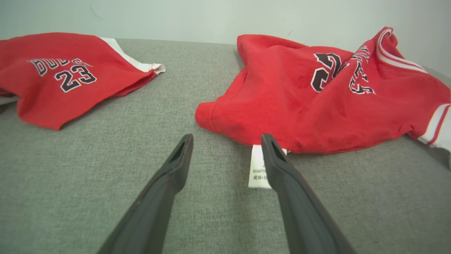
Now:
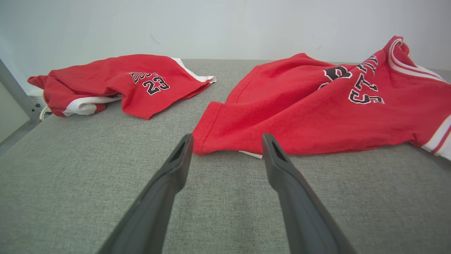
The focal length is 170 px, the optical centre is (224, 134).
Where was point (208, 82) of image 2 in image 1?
[152, 72]
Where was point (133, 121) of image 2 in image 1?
[36, 134]
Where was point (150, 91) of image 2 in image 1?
[65, 86]
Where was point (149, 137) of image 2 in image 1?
[56, 159]
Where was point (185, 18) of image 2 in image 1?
out of view
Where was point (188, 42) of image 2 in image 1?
[139, 18]
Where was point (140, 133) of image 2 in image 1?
[43, 154]
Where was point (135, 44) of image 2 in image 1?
[70, 18]
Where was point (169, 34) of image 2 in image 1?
[114, 7]
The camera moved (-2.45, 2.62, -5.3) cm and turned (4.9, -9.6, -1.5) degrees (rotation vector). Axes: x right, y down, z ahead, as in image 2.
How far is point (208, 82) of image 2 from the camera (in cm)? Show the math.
Same point in image 1: (152, 72)
Lens distortion: small
Corrected for the turn = (152, 72) rotated by (-4.9, 9.6, 1.5) degrees = (186, 89)
Shift in x = 186 - 208 = -22 px
Pixels from centre = 186 - 224 = -38 px
Depth = (focal length * move right - pixels from centre * move ahead) / shift = (170 * (-2.45) - (-38) * (-5.3)) / (-22) = (-416.5 - 201.4) / (-22) = -617.9 / (-22) = 28.1 cm
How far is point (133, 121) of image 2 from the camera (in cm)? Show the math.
Same point in image 1: (36, 134)
Lens distortion: too large to triangulate
Depth: about 22.5 cm
